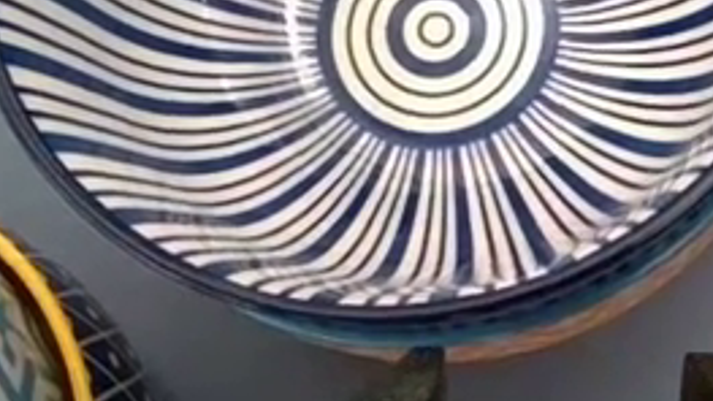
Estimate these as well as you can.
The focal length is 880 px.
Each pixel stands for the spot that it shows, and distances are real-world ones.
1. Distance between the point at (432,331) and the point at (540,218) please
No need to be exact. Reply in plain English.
It's about 5 cm.
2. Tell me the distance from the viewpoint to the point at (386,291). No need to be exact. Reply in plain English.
It's roughly 13 cm from the lens.
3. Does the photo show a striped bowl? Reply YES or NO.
YES
